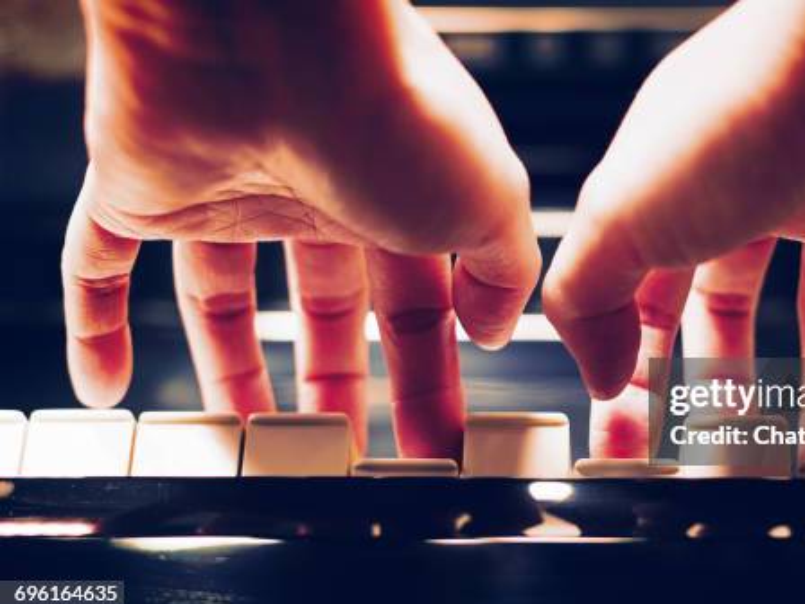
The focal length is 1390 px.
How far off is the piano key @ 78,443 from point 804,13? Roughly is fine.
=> 0.17 m
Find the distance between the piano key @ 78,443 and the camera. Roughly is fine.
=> 0.30 m
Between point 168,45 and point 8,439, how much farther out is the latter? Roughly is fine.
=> 0.05 m
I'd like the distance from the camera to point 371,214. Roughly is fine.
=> 0.27 m
